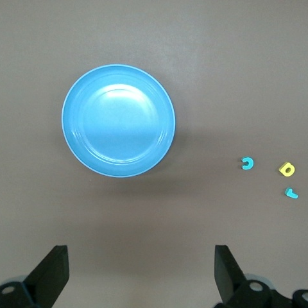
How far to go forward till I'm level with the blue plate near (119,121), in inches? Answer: 12 in
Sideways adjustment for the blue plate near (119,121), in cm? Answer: Left by 6 cm
